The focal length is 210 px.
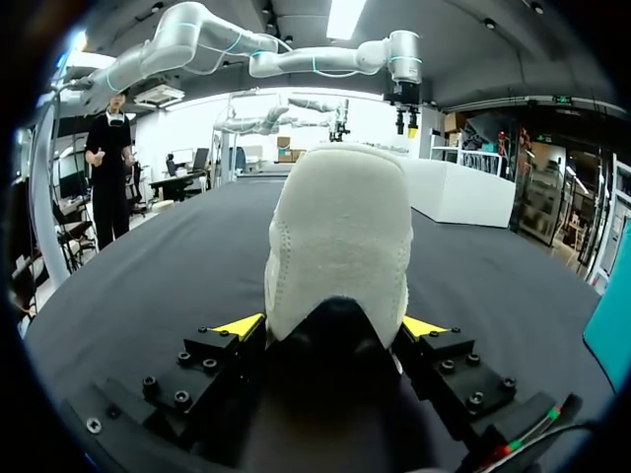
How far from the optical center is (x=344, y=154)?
81mm

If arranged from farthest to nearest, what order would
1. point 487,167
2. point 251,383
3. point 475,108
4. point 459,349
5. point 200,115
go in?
point 200,115, point 475,108, point 487,167, point 251,383, point 459,349

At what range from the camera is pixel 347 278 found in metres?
0.085

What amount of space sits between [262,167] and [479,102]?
4.960m

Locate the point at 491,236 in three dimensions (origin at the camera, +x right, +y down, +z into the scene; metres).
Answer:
(0.367, -0.012, 0.367)

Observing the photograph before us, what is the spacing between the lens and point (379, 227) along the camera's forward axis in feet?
0.273

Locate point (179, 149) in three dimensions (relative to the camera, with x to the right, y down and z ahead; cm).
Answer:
(-385.1, -239.1, 387.6)

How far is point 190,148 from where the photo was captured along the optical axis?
155.45 inches

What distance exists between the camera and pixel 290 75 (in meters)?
3.470

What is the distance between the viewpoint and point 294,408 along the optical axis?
0.083 m

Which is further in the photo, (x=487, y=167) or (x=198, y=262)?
(x=487, y=167)

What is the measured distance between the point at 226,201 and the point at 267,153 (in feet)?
14.509

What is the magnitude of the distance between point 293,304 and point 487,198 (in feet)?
1.804

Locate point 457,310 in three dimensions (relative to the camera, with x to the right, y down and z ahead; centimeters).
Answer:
(11.9, 6.4, 15.9)

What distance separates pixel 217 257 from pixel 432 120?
5.509 m

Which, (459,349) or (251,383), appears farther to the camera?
(251,383)

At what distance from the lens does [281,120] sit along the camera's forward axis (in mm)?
1871

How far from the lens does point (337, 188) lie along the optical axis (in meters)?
0.081

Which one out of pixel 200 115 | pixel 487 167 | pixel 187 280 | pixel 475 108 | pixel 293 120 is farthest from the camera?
pixel 200 115

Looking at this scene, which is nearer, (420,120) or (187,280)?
(187,280)

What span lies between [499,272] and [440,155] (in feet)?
16.152

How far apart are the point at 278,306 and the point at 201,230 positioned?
0.939 feet

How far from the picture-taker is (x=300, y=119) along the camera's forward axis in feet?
6.933
